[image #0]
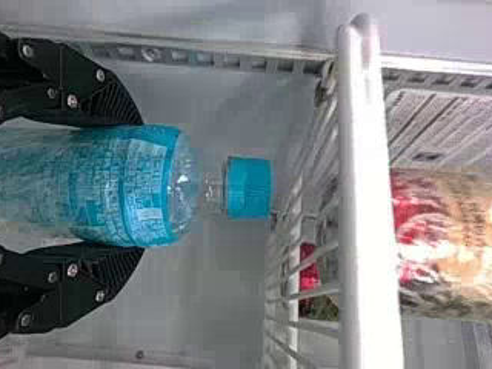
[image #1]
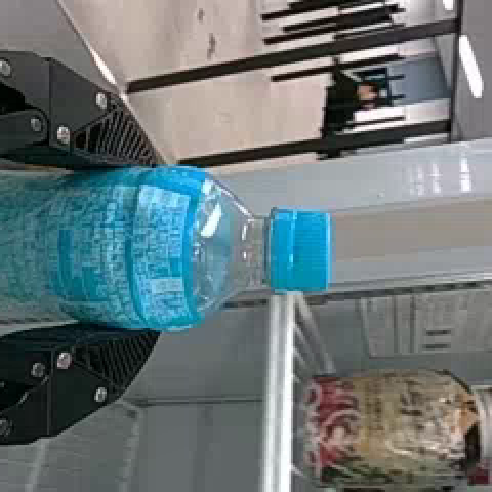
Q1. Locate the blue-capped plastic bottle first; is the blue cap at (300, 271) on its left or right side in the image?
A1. right

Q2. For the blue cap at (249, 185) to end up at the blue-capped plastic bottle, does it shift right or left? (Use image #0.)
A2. left

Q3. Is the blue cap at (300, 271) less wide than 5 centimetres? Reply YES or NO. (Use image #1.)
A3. YES

